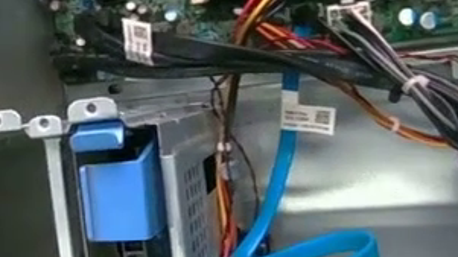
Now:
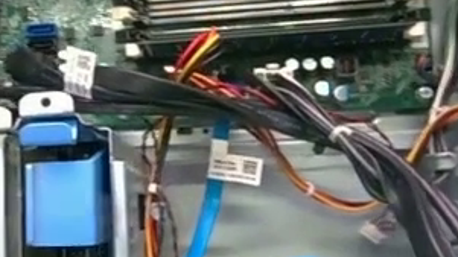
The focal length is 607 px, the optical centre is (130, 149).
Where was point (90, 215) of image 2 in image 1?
[143, 210]
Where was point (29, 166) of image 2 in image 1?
[83, 169]
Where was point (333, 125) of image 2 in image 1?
[407, 76]
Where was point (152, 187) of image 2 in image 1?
[221, 145]
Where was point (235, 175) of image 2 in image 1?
[307, 125]
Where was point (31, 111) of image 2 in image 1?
[78, 118]
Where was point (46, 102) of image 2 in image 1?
[92, 108]
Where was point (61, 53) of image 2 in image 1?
[128, 4]
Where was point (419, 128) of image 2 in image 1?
out of view
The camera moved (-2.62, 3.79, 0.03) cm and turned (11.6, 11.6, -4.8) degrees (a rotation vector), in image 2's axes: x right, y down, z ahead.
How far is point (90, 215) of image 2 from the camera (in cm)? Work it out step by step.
Same point in image 1: (143, 210)
Lens distortion: small
Corrected for the turn = (143, 210) rotated by (-11.6, -11.6, 4.8) degrees = (6, 337)
Disparity in y = 337 − 215 = 122 px
Pixels from centre = 337 − 149 = 188 px
Depth = (focal length × move down − pixels from centre × move ahead) ÷ disparity = (607 × 3.79 − 188 × 0.03) ÷ 122 = (2300.53 − 5.64) ÷ 122 = 2294.89 ÷ 122 = 18.8 cm
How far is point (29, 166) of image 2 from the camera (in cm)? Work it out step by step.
Same point in image 1: (83, 169)
Lens distortion: small
Corrected for the turn = (83, 169) rotated by (-11.6, -11.6, 4.8) degrees = (-55, 288)
Disparity in y = 288 − 166 = 122 px
Pixels from centre = 288 − 149 = 139 px
Depth = (focal length × move down − pixels from centre × move ahead) ÷ disparity = (607 × 3.79 − 139 × 0.03) ÷ 122 = (2300.53 − 4.17) ÷ 122 = 2296.36 ÷ 122 = 18.8 cm
